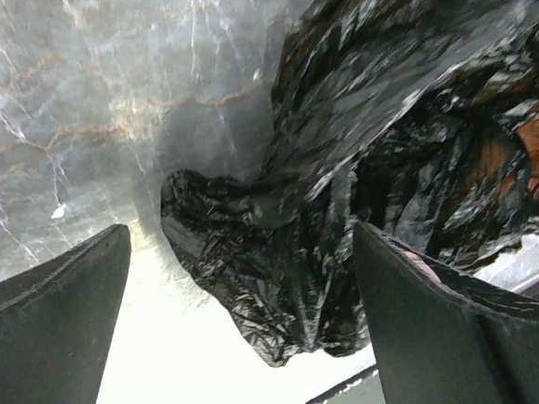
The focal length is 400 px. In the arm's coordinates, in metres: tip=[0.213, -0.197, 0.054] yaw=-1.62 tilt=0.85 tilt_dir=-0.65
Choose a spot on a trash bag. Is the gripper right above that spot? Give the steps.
Trash bag: at (476, 47)
Spot straight below the gripper: (231, 229)
Error right in the image: about 0.059 m
Error up in the image: about 0.065 m
Image right, in the arm's axes = (cos(yaw), sin(yaw)) = (cos(-1.62), sin(-1.62)) = (-0.049, -0.999)
Image up, in the arm's axes = (-sin(yaw), cos(yaw)) = (0.999, -0.049)
Move = error right * image right + error up * image up = 0.059 * (-0.049, -0.999) + 0.065 * (0.999, -0.049) = (0.062, -0.062) m
New position = tip + move = (0.213, -0.197) + (0.062, -0.062) = (0.275, -0.259) m
Distance to move = sqrt(0.062^2 + (-0.062)^2) = 0.088 m
Lined up (within 0.02 m)? 0.088 >= 0.02, so no
